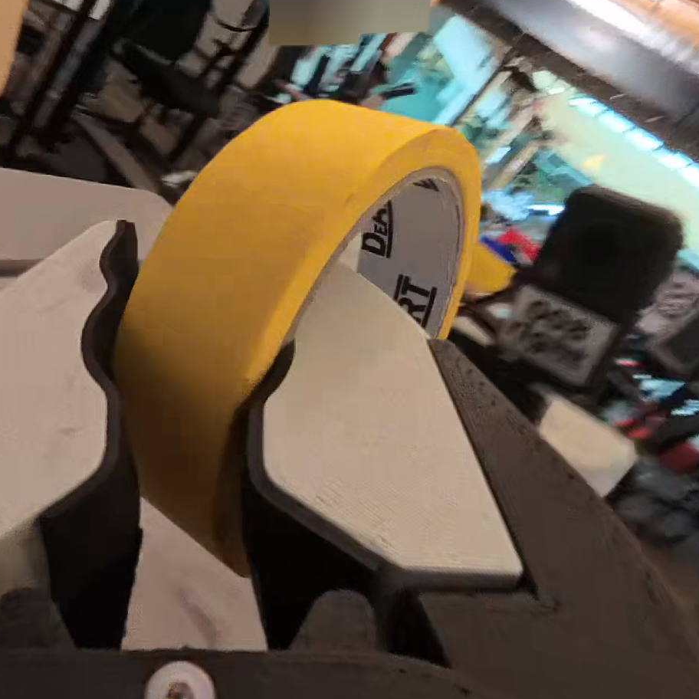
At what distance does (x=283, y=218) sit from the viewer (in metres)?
0.090

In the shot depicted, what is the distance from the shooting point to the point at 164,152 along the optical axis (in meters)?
3.697

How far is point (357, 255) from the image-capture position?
0.163m

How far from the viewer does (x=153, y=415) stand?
3.76 inches

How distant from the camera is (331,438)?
8.2cm

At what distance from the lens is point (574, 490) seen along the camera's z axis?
83 millimetres

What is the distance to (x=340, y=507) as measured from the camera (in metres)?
0.074

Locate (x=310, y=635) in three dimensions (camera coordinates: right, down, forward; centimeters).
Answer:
(-0.5, 2.6, 6.1)

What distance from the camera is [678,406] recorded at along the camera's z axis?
211.4 cm

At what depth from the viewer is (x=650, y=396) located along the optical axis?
223.9 centimetres
